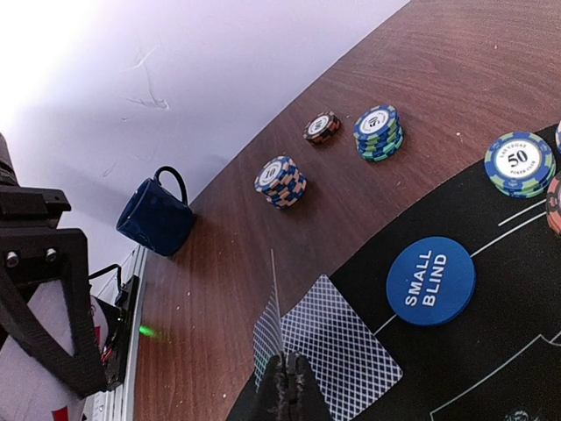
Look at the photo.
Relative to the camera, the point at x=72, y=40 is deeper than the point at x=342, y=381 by twenty centimetres.
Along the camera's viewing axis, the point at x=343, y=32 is forty-three centimetres out.
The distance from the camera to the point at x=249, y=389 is seventeen centimetres.
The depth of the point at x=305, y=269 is twenty-one centimetres.
